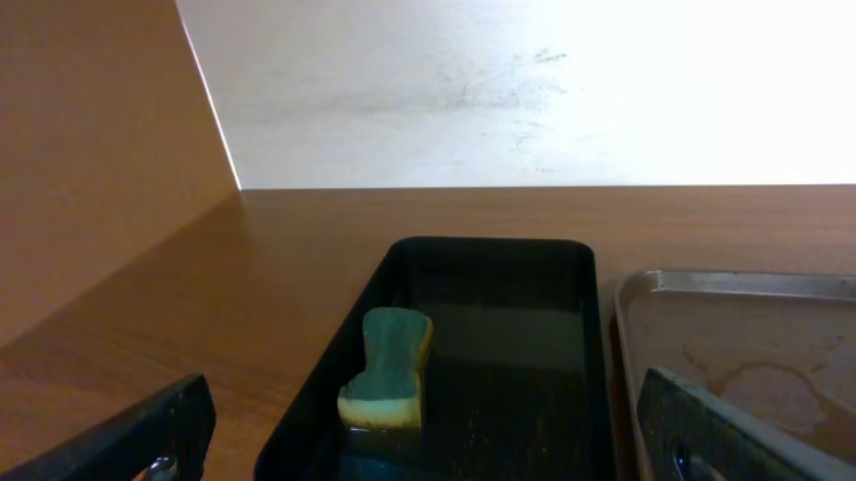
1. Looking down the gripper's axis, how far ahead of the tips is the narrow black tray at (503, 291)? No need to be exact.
27 cm
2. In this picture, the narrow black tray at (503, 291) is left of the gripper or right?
right
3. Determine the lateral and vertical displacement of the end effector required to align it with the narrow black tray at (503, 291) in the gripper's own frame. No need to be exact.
right by 7 cm, then down by 15 cm
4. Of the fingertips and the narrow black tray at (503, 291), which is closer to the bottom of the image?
the fingertips
